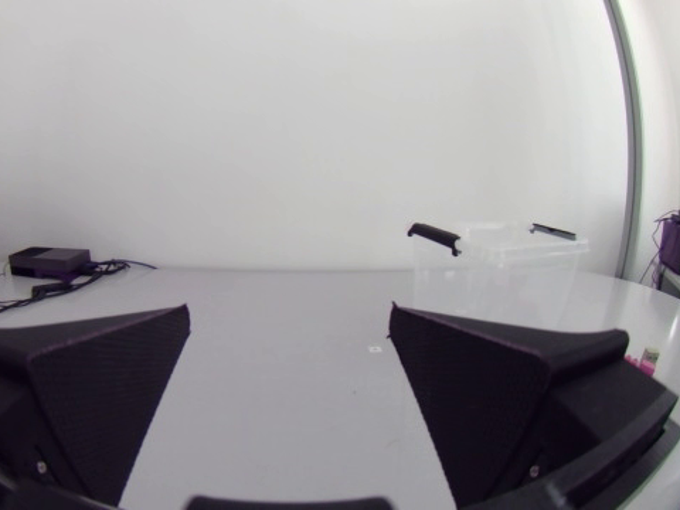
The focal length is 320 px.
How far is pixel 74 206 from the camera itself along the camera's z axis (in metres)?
0.658

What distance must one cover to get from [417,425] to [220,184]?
26.16 inches

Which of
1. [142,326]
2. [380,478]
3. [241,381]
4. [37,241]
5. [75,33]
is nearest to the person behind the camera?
[142,326]

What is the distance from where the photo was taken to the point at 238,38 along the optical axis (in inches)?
24.86

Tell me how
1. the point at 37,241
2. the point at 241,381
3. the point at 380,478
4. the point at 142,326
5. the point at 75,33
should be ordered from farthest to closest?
the point at 37,241 → the point at 75,33 → the point at 241,381 → the point at 380,478 → the point at 142,326

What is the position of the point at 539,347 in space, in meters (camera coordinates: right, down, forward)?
(0.039, 0.018, 0.052)

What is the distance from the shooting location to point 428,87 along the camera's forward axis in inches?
29.26

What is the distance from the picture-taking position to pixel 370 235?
0.824m

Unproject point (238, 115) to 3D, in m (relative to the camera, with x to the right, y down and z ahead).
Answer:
(-0.235, -0.334, 0.687)

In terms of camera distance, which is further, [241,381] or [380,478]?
[241,381]

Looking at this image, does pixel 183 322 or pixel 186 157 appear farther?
pixel 186 157

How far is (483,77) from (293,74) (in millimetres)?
544

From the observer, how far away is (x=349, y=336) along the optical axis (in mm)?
503

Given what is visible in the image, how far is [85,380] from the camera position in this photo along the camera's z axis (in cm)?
4.6

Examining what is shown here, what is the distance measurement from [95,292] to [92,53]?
662 mm

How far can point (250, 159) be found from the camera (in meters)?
0.722

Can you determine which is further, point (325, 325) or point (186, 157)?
point (186, 157)

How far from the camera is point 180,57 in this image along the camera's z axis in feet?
2.022

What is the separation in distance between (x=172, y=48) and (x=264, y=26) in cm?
24.4

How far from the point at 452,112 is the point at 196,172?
689 mm

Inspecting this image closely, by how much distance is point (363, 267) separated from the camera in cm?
84.4

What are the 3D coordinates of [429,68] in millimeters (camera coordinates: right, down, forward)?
(258, -483, 730)

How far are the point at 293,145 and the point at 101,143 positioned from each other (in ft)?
1.710
